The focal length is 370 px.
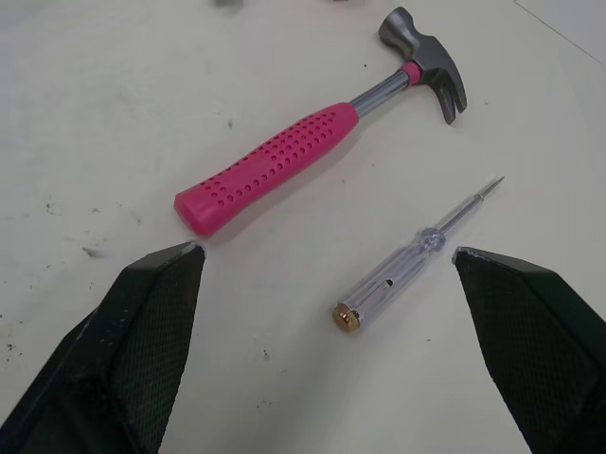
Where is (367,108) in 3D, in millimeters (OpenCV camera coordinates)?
(35, -65, 197)

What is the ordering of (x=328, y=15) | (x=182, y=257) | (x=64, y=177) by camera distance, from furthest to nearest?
(x=328, y=15), (x=64, y=177), (x=182, y=257)

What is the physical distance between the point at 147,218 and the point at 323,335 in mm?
93

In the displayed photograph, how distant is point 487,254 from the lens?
0.088 metres

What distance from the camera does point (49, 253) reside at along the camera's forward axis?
0.489 ft

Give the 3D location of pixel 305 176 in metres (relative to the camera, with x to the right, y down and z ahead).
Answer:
(0.001, -0.027, 0.184)

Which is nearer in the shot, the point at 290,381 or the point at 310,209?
the point at 290,381

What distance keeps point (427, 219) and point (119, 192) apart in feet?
0.488

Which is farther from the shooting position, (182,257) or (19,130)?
(19,130)

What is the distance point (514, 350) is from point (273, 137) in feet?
0.443

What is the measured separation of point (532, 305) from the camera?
6.9 cm

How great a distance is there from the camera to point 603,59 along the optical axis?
269mm

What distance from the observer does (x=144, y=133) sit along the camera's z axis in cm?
17.4

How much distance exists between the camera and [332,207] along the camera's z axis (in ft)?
0.596

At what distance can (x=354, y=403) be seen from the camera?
6.01 inches

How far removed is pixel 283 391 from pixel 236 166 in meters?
0.098

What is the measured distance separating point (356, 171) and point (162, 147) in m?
0.096

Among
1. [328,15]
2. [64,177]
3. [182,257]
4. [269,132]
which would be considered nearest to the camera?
[182,257]

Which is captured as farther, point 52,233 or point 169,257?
point 52,233

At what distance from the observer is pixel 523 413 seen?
7.3 cm

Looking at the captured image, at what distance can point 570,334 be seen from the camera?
61 mm

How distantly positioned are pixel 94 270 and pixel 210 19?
148 millimetres

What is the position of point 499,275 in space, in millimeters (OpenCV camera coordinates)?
(43, 10, 80)
